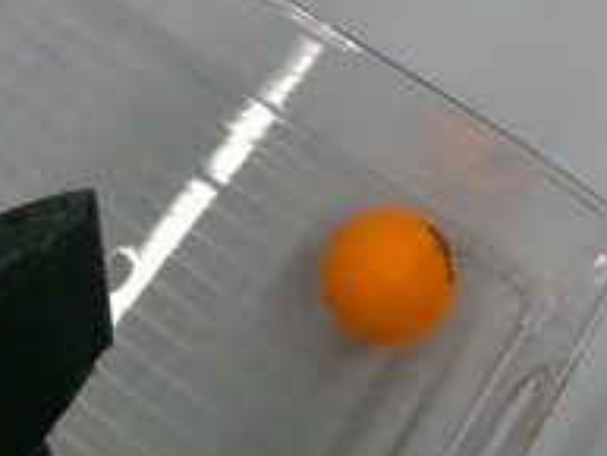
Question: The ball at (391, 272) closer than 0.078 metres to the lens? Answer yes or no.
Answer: No

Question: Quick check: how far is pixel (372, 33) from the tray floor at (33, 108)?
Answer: Around 128 millimetres

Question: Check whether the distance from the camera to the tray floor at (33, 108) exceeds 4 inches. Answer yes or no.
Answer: Yes

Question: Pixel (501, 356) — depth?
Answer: Around 224 millimetres

